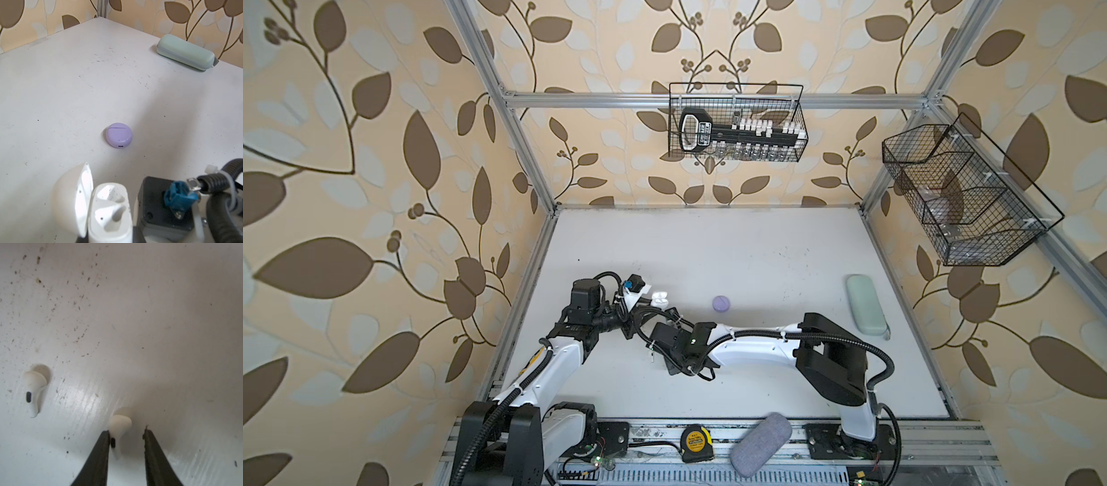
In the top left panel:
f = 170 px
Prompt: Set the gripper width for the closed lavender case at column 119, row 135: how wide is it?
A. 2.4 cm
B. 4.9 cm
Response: B

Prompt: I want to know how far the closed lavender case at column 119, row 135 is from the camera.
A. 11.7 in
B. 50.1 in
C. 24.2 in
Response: A

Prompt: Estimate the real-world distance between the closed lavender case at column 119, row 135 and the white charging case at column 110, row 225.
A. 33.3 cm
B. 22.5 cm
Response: B

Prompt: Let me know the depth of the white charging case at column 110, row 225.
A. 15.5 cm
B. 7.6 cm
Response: B

